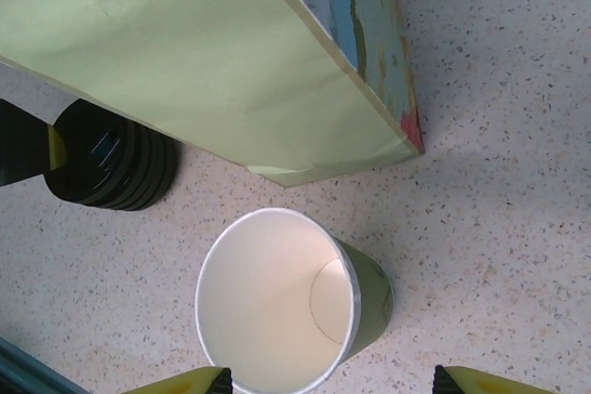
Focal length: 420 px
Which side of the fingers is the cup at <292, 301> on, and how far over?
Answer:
Left by 1.0in.
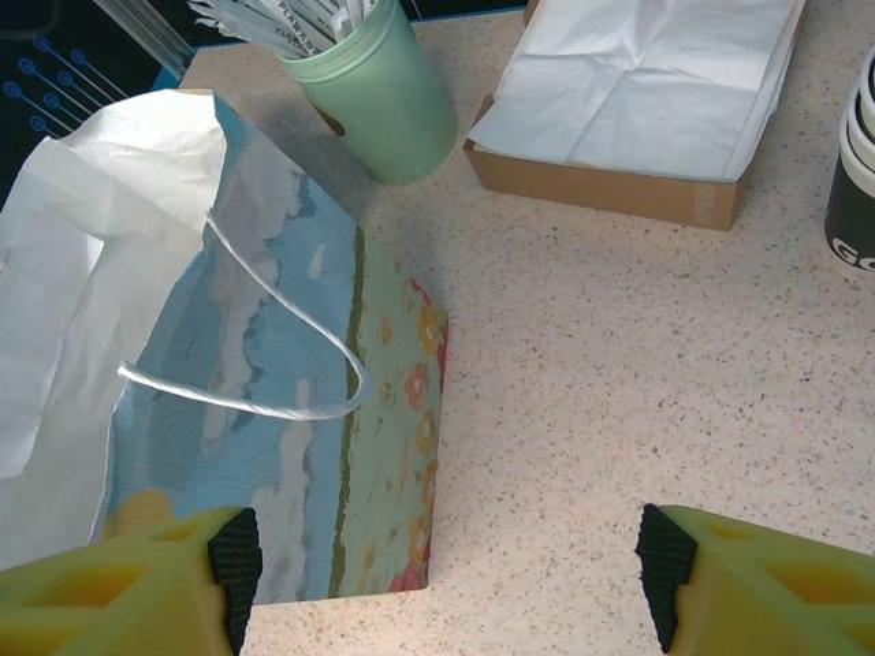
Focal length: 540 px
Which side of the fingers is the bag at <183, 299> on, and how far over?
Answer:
Left by 3.7in.
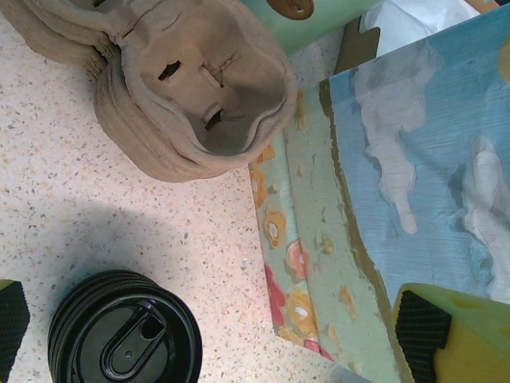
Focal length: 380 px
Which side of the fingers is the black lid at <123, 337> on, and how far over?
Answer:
Left by 2.1in.
